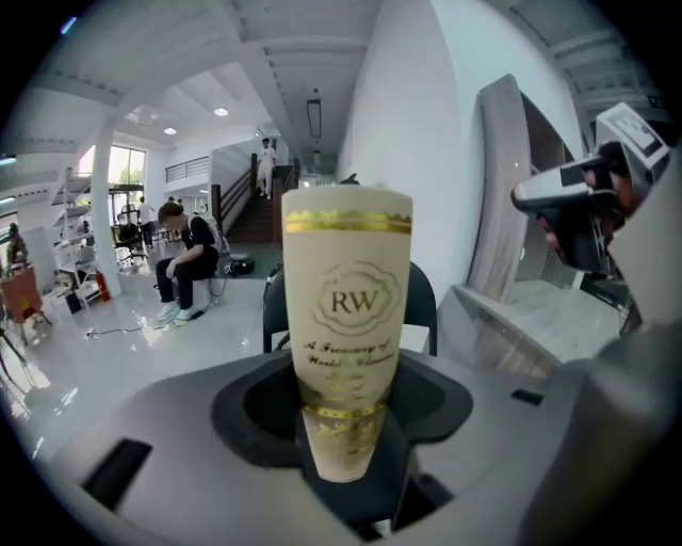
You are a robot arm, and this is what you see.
[INFO] pixel (327, 412) depth (inches): 2.6
[INFO] larger camera distance pixel (240, 135) or pixel (452, 209): pixel (240, 135)
[INFO] pixel (455, 262) vs pixel (246, 223) nearer: pixel (455, 262)
[INFO] pixel (211, 221) distance from pixel (246, 223) (inches): 85.1
[INFO] pixel (372, 365) range from camera (inches): 2.5
